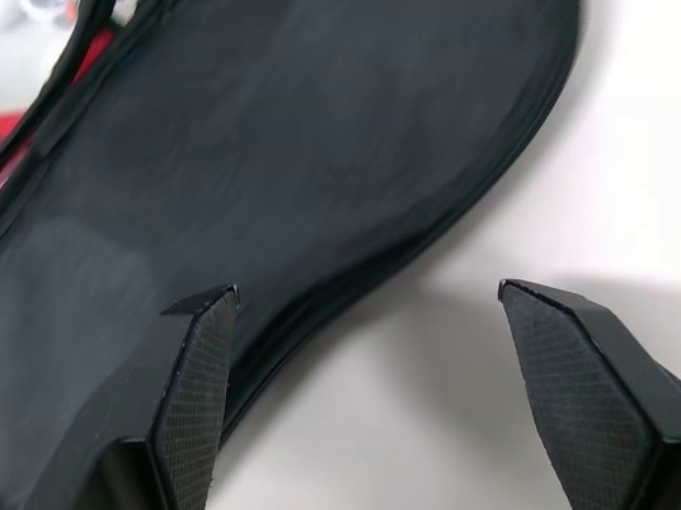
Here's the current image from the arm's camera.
> Could you estimate how far the surface at 637,508 is from the camera?
0.065 m
> What distance separates the surface at 532,294 from the surface at 384,64?
0.084 m
> Along the viewing direction, how far away is the surface at 151,202?
0.165 m
> Checking: how far is the surface at 388,93 from my camera right now?
0.143 m
> Say which is more distant from the camera: the surface at 532,294 or the surface at 168,269.
the surface at 168,269
> What distance is there between the surface at 388,93 and the surface at 637,508?
0.113 m
> distance camera the surface at 384,64
0.147 m
